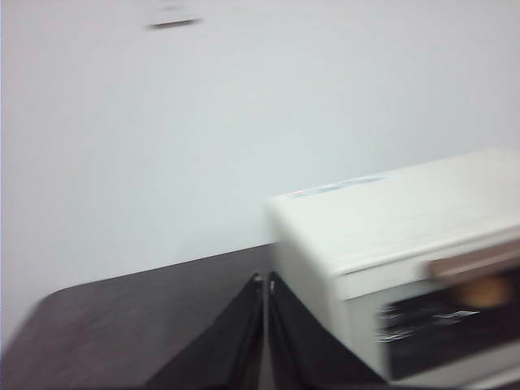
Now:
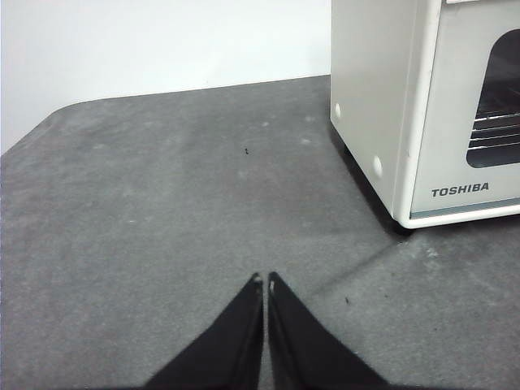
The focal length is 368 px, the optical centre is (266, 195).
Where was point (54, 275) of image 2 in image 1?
out of view
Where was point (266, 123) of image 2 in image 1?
hidden
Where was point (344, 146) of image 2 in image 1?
hidden
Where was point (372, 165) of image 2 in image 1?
hidden
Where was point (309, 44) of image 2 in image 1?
[258, 221]
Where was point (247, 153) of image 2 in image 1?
hidden
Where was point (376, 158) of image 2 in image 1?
hidden
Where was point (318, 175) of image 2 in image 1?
hidden
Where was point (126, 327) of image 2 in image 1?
out of view
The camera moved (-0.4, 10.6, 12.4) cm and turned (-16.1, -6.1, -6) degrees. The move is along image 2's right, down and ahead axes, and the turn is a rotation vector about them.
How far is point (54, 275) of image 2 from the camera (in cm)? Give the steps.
Match in image 1: out of view, so can't triangulate
Depth by eye ≈ 30.5 cm
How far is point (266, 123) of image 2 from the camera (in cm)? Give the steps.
Match in image 1: hidden, so can't triangulate
Depth by eye ≈ 52.5 cm
